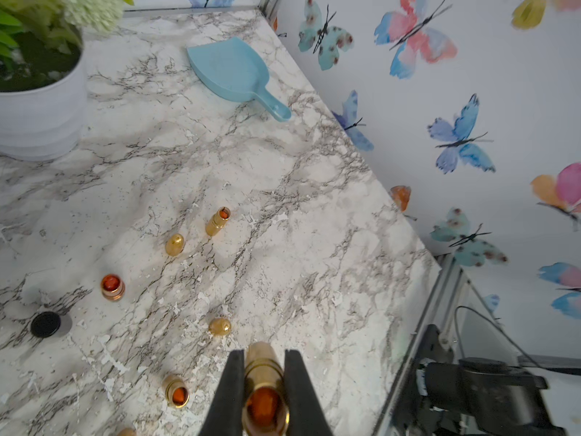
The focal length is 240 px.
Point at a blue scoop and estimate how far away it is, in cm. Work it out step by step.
Position in the image: (227, 64)
Opposite edges: (206, 44), (283, 121)
Size in the image = sqrt((283 - 206)^2 + (121 - 44)^2) = 109 px
Physical size ≈ 19.5 cm
Distance = focal length * physical size / size in the image = 240 * 19.5 / 109 = 42.9 cm
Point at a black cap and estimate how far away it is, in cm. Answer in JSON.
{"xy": [46, 323], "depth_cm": 19.9}
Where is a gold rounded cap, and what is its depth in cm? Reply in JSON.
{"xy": [177, 242], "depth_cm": 27.8}
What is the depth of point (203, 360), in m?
0.28
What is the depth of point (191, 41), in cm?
43.4
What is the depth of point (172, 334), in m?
0.28
